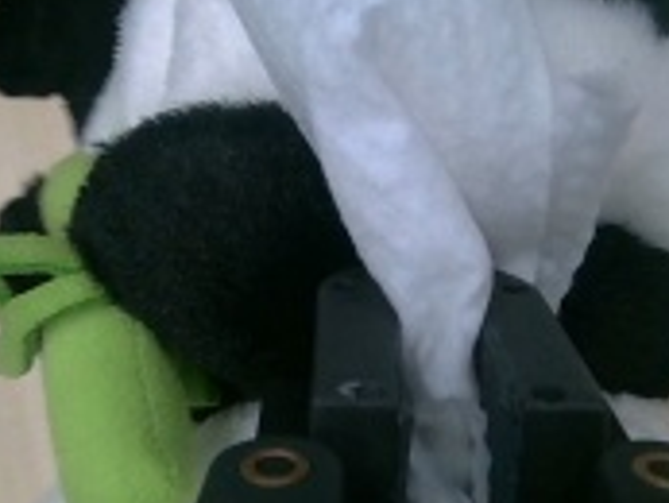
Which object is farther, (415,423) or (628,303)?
(628,303)

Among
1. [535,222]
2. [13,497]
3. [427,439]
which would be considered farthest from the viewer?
[13,497]

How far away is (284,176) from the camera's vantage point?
115mm

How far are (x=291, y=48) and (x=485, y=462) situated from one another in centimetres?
4.9

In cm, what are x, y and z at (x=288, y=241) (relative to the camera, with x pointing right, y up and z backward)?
(-0.6, 0.1, -10.7)

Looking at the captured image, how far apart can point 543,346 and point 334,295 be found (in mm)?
24

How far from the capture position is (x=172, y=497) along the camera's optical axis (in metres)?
0.101

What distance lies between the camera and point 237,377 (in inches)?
4.42

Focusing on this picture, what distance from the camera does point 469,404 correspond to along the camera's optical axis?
0.092 m

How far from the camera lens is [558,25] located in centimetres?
12.6

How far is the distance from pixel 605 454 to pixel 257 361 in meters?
0.052

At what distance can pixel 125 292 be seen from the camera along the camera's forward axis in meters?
0.117

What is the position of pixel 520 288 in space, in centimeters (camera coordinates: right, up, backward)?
(2.2, -0.4, -10.0)

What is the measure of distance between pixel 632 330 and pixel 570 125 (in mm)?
38

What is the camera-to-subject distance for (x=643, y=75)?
0.427 ft

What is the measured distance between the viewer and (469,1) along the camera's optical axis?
0.391 ft
